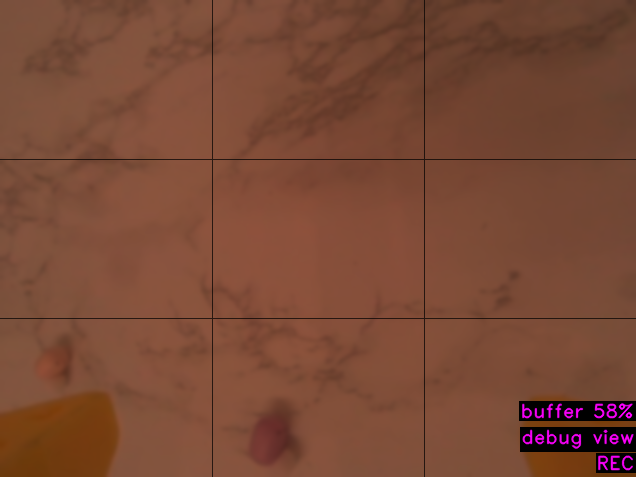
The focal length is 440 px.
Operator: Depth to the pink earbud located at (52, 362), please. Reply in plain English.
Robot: The pink earbud located at (52, 362) has a depth from the camera of 25.5 cm.
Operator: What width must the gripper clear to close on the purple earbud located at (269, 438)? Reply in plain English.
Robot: The real-world width of the purple earbud located at (269, 438) is close to 1.7 cm.
